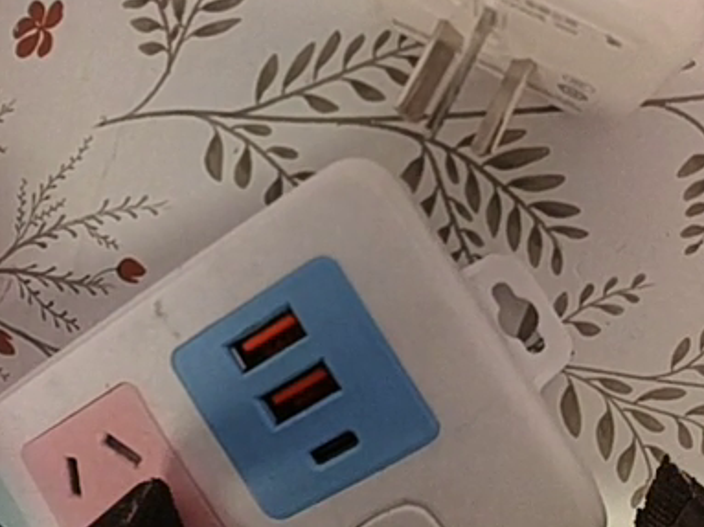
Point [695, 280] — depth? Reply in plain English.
The range from the camera to point [695, 280] is 0.115 m.

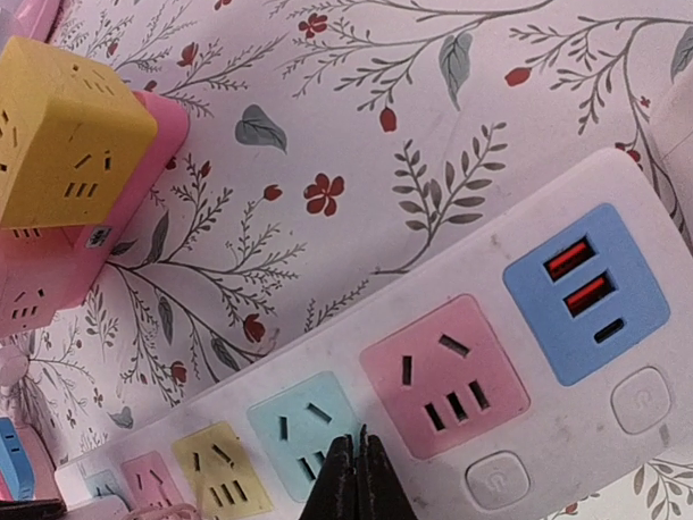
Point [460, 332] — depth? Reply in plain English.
The range from the camera to point [460, 332] is 0.090 m.

